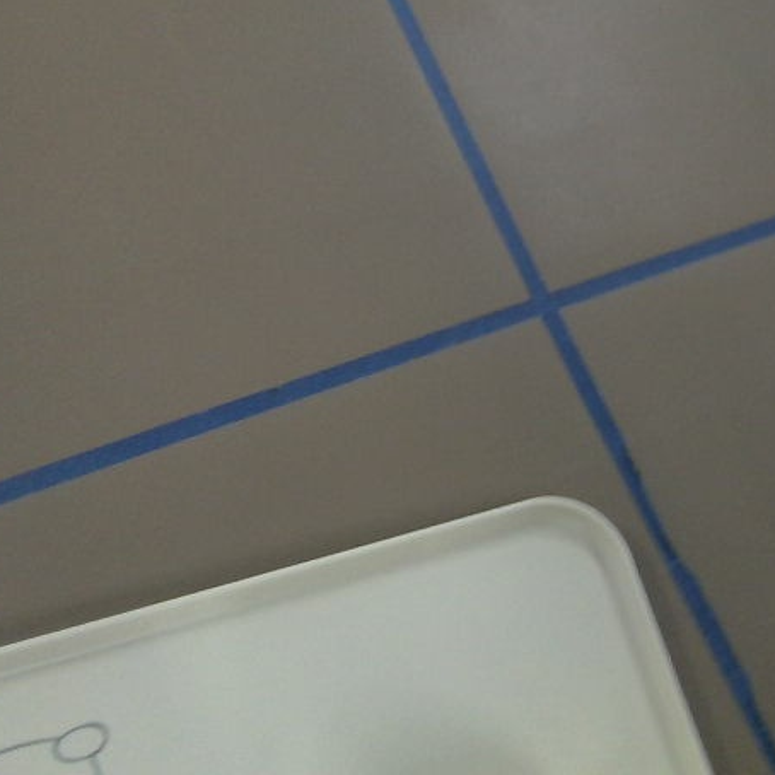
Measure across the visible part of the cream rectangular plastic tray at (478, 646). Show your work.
True size ≈ 24.1 cm
Edges: (46, 635), (658, 635)
Size in the image = 658 - 46 = 612 px
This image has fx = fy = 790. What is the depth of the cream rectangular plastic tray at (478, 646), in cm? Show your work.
Depth = focal length × true size / size in the image = 790 × 24.1 / 612 = 31.1 cm
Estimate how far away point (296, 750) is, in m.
0.307
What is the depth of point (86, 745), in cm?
29.9
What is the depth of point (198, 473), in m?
0.340
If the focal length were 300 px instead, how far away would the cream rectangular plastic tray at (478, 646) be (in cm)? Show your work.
Depth = focal length × true size / size in the image = 300 × 24.1 / 612 = 11.8 cm
